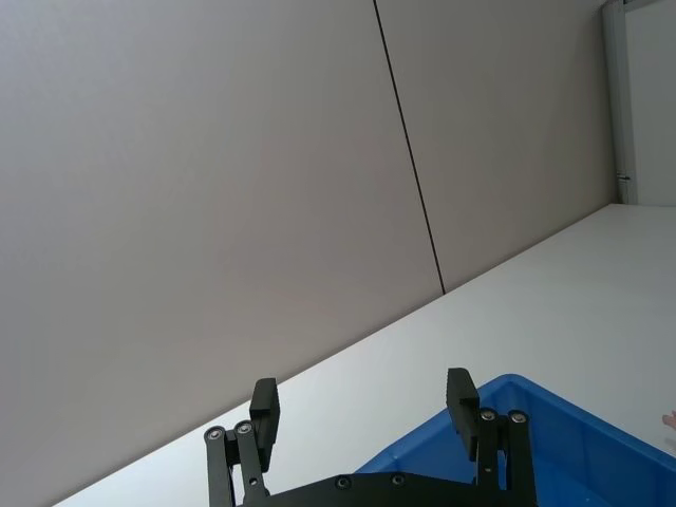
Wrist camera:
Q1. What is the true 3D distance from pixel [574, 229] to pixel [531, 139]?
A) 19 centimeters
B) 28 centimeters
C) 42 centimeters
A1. A

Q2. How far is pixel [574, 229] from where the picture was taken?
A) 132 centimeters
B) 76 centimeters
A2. B

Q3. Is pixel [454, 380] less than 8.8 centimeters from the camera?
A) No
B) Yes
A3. A

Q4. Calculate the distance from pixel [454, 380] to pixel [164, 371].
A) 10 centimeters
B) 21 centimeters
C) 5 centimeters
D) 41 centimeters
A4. D

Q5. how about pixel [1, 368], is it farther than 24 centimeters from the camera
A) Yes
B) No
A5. A

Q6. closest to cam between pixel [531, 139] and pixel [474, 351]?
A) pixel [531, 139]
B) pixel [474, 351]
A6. B

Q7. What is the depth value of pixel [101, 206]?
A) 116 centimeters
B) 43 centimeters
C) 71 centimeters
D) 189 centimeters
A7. B

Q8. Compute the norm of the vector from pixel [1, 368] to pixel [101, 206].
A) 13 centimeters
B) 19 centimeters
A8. B

